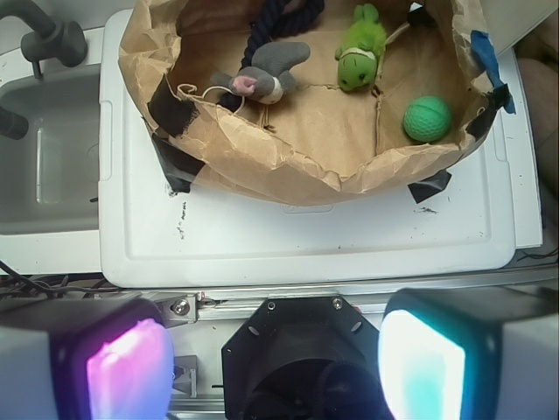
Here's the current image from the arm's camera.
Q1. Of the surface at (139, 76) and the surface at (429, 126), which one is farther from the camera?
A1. The surface at (429, 126)

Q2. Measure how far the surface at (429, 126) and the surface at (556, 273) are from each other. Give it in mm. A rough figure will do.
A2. 209 mm

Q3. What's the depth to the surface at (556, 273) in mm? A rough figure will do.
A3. 263 mm

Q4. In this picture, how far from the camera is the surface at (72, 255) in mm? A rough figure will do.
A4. 284 mm

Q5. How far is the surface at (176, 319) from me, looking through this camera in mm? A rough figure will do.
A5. 265 mm

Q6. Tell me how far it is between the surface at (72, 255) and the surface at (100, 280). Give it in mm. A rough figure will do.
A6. 40 mm

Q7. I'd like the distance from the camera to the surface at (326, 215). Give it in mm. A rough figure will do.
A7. 270 mm

